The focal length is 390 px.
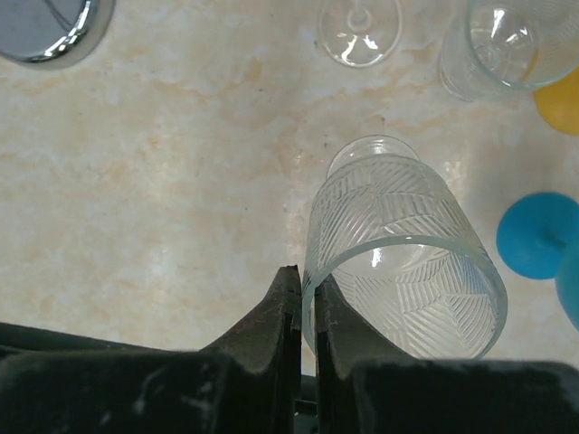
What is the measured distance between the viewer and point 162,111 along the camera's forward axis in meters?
0.361

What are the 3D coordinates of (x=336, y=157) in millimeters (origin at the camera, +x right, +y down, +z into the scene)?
(41, -51, 335)

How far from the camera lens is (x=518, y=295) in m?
0.325

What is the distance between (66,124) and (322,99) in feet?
0.798

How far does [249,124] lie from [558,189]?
0.266m

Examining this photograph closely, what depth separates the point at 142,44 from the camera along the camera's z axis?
354 millimetres

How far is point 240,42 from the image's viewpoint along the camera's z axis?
33.6 centimetres

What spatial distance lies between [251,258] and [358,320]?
283 mm

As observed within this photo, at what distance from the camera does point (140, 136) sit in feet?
1.213

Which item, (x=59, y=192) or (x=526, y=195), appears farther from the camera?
(x=59, y=192)

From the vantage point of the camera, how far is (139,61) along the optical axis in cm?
35.7

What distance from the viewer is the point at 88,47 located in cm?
35.8

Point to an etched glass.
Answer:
(396, 244)

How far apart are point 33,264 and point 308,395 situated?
31.2 cm

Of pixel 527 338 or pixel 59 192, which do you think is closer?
pixel 527 338

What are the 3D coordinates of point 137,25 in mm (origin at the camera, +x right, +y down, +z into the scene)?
(-132, -167, 351)

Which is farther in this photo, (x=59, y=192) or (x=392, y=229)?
(x=59, y=192)

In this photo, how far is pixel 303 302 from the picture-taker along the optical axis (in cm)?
11.2
